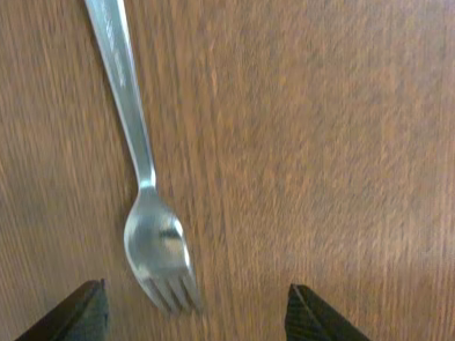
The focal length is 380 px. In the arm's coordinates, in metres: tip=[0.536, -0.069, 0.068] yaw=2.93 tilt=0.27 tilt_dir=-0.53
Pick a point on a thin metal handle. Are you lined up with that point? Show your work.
Thin metal handle: at (119, 71)
Going straight down, the gripper lands at: (234, 192)
Error right in the picture ≈ -0.044 m
Error up in the picture ≈ 0.050 m
Picture right, in the arm's axes = (cos(yaw), sin(yaw)) = (cos(2.93), sin(2.93)) = (-0.978, 0.210)
Picture up, in the arm's axes = (-sin(yaw), cos(yaw)) = (-0.210, -0.978)
Move = error right × picture right + error up × picture up = -0.044 × (-0.978, 0.210) + 0.050 × (-0.210, -0.978) = (0.033, -0.058) m
Target = tip + move = (0.536, -0.069) + (0.033, -0.058) = (0.569, -0.127) m
Length of the move = √(0.033² + (-0.058)²) = 0.067 m
Lined up (within 0.02 m)? 0.067 ≥ 0.02, so no
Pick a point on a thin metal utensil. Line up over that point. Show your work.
Thin metal utensil: at (158, 257)
Going straight down, the gripper lands at: (234, 192)
Error right in the picture ≈ -0.031 m
Error up in the picture ≈ -0.031 m
Picture right, in the arm's axes = (cos(yaw), sin(yaw)) = (cos(2.93), sin(2.93)) = (-0.978, 0.210)
Picture up, in the arm's axes = (-sin(yaw), cos(yaw)) = (-0.210, -0.978)
Move = error right × picture right + error up × picture up = -0.031 × (-0.978, 0.210) + (-0.031) × (-0.210, -0.978) = (0.037, 0.024) m
Target = tip + move = (0.536, -0.069) + (0.037, 0.024) = (0.573, -0.045) m
Length of the move = √(0.037² + 0.024²) = 0.044 m
Lined up already (within 0.02 m)? 0.044 ≥ 0.02, so no
